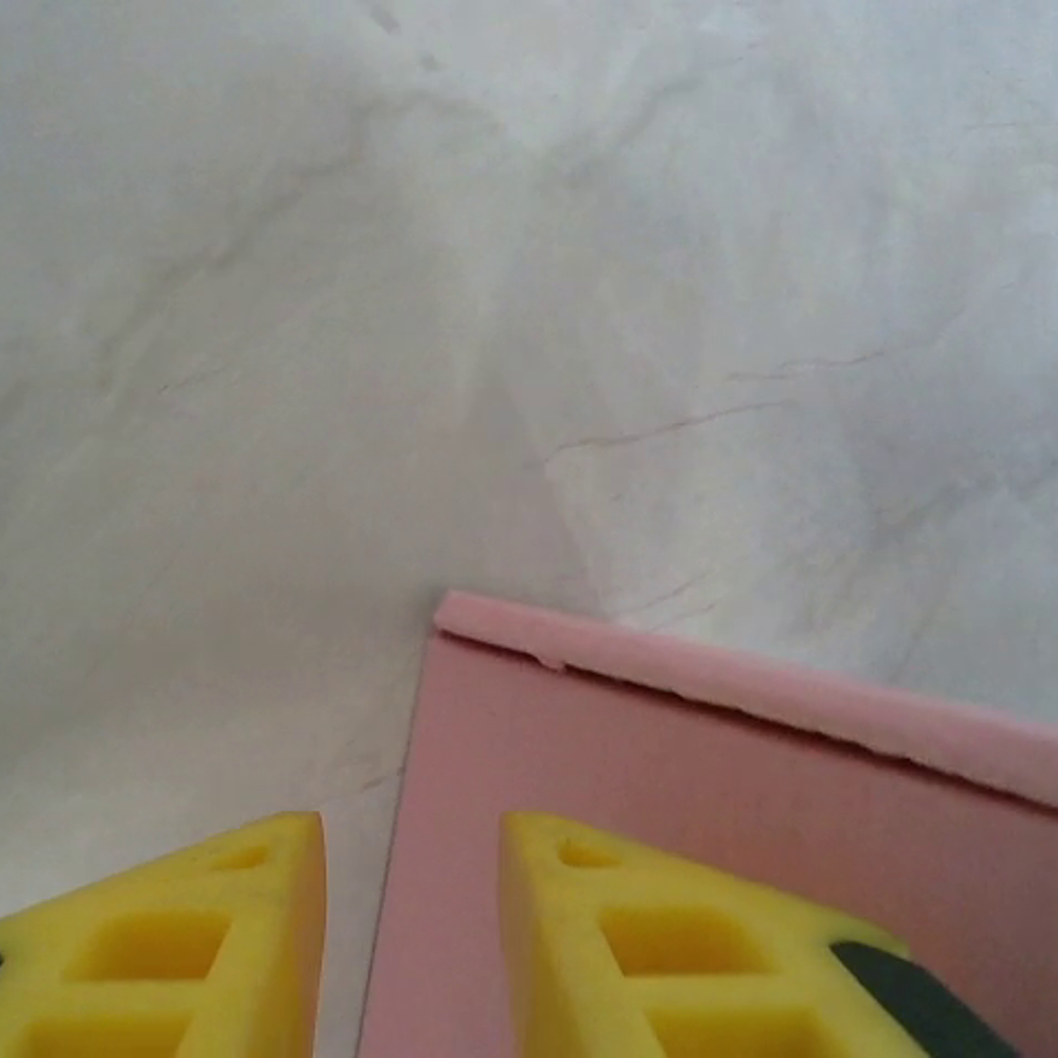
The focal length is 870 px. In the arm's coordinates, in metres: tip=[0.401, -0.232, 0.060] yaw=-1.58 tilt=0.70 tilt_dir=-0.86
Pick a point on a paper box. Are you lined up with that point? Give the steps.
Paper box: pixel (770, 860)
Where the gripper would land if it went straight down: (270, 773)
Error right in the image ≈ 0.022 m
Error up in the image ≈ 0.004 m
Image right, in the arm's axes = (cos(yaw), sin(yaw)) = (cos(-1.58), sin(-1.58)) = (-0.009, -1.000)
Image up, in the arm's axes = (-sin(yaw), cos(yaw)) = (1.000, -0.009)
Move = error right · image right + error up · image up = 0.022 · (-0.009, -1.000) + 0.004 · (1.000, -0.009) = (0.004, -0.022) m
Goal = tip + move = (0.401, -0.232) + (0.004, -0.022) = (0.405, -0.254) m
Distance to move = √(0.004² + (-0.022)²) = 0.022 m
Lined up (within 0.02 m)? 0.022 ≥ 0.02, so no
